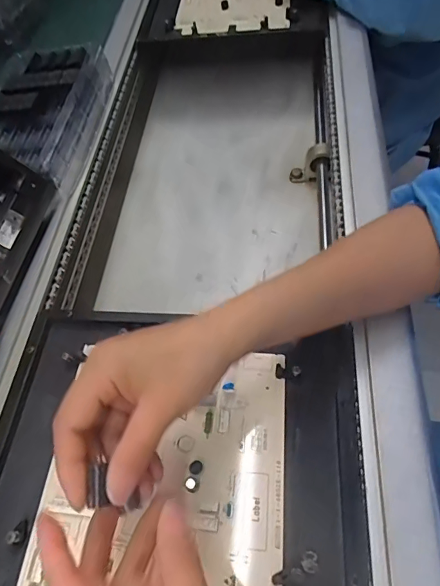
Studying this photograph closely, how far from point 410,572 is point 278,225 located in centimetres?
38.7

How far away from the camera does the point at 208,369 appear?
0.255 meters

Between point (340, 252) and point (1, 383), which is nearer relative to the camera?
point (340, 252)

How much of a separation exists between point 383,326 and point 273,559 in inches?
7.07

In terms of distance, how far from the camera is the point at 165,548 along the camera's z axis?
0.214 meters

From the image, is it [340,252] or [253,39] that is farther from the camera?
[253,39]

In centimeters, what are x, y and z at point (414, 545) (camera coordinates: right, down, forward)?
(11.8, 15.2, 26.7)

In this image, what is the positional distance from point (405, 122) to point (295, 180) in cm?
35.8

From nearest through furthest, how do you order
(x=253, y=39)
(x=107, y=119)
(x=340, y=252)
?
(x=340, y=252)
(x=107, y=119)
(x=253, y=39)

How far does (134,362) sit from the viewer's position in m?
0.239

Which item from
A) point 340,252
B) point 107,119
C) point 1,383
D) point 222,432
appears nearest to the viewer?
point 340,252

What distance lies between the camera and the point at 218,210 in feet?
1.882

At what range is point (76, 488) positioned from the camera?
0.221 metres

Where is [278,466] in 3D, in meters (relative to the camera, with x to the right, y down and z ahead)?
(0.042, 0.124, 0.311)

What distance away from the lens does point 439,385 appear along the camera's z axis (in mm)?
551

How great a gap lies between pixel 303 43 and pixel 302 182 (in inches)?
7.60

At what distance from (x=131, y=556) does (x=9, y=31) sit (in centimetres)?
68.6

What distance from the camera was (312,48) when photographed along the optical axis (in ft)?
1.890

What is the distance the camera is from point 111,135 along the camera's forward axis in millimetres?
536

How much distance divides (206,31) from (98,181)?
30.4cm

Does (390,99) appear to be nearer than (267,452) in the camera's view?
No

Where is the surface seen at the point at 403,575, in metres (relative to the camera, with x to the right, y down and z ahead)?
(0.108, 0.166, 0.260)

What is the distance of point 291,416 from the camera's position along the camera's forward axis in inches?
12.90
